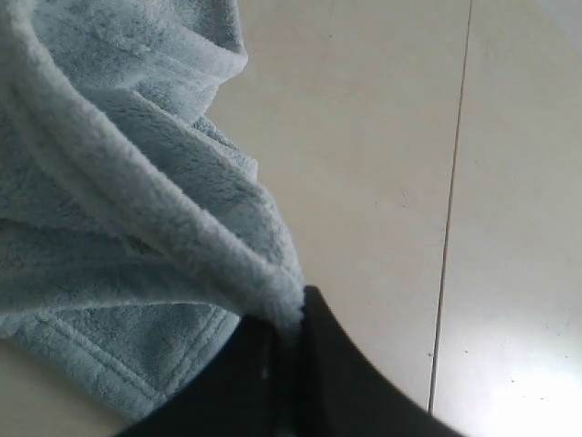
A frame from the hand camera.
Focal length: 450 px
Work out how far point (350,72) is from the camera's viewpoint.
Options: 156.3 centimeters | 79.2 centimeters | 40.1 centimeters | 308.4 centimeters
40.1 centimeters
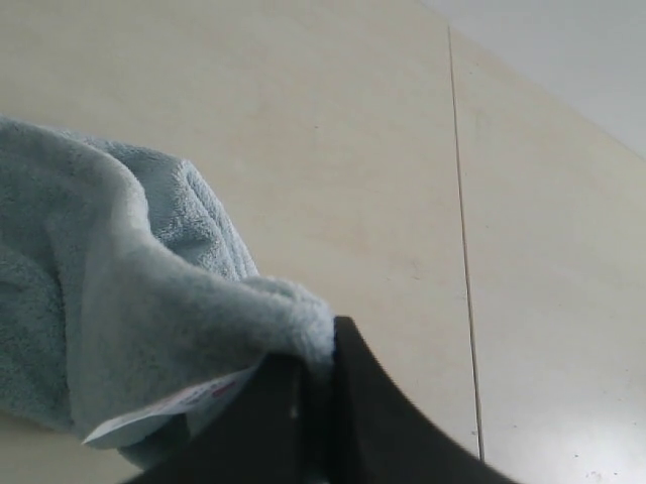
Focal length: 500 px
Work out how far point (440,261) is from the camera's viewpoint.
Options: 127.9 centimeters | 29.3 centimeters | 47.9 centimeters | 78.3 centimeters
47.9 centimeters
